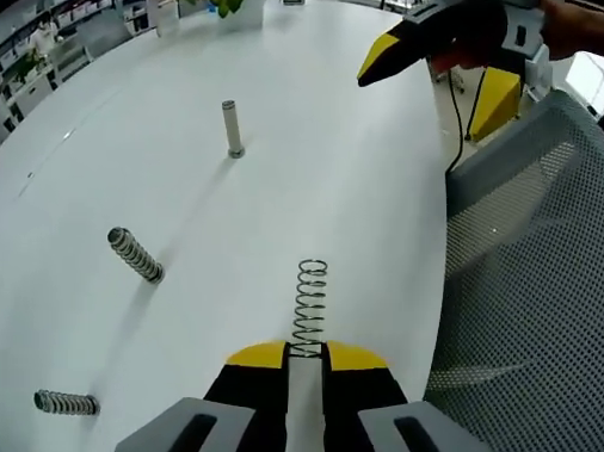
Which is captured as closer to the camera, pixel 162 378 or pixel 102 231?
pixel 162 378

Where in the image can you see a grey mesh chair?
(532, 264)

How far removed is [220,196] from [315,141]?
0.115 metres

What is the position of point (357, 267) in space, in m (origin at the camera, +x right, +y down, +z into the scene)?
(0.040, 0.030, 0.179)

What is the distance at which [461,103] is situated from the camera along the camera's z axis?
199.8cm

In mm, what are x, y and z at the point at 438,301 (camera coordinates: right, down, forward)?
(102, 57, 165)

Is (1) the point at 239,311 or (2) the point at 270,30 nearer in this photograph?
(1) the point at 239,311

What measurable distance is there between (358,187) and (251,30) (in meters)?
0.646

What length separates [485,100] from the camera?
0.091 m

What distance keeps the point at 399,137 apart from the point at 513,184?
5.62 inches

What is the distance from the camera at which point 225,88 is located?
323mm

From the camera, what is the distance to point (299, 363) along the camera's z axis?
14.1 centimetres

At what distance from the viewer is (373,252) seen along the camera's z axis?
18.6 cm

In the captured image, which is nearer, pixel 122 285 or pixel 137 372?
pixel 137 372

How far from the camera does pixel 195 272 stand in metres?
0.171

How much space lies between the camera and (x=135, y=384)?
120 mm

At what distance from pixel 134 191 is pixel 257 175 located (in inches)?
5.03

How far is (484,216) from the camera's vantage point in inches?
8.23
